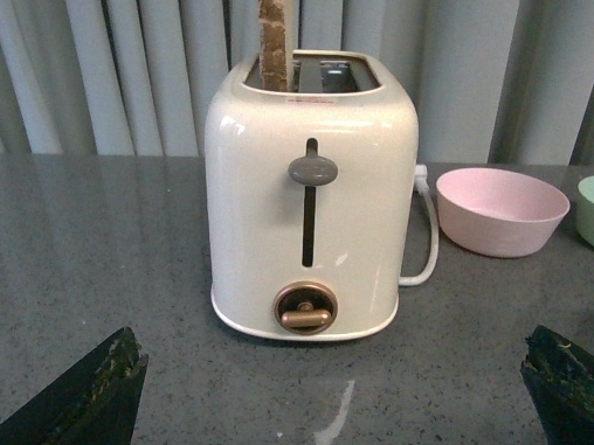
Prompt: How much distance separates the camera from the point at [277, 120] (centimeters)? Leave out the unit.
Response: 24.3

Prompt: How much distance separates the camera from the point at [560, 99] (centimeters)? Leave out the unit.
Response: 59.0

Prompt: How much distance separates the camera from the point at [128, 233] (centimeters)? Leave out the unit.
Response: 44.7

